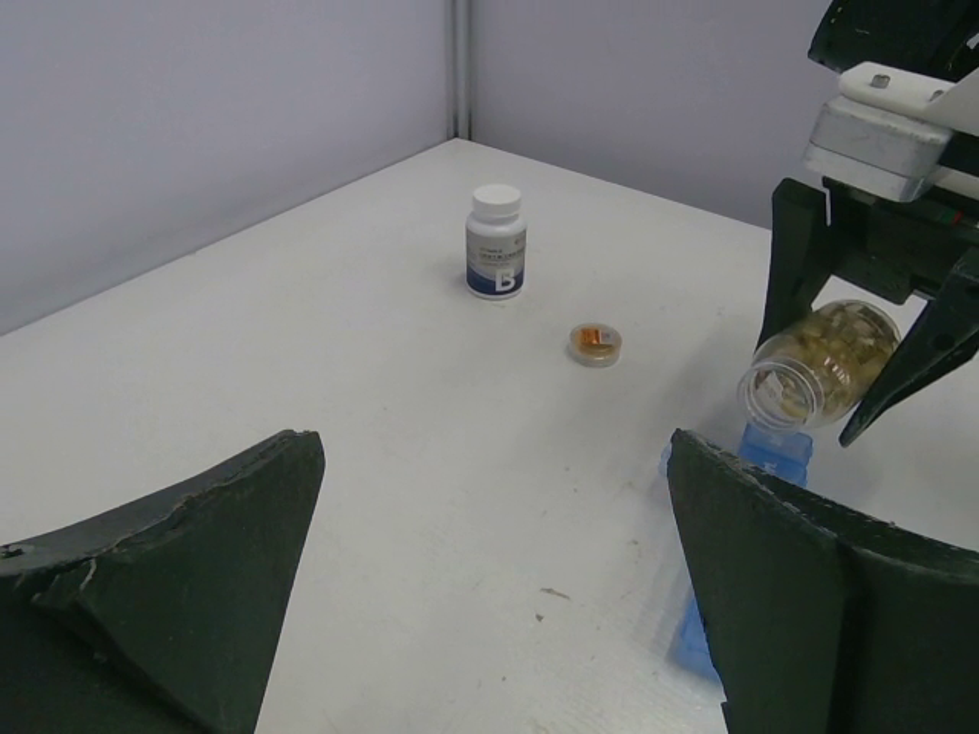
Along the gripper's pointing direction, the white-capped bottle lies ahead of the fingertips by 0.309 m.
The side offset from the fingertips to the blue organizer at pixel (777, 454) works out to 0.173 m to the right.
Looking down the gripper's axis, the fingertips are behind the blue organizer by 0.114 m.
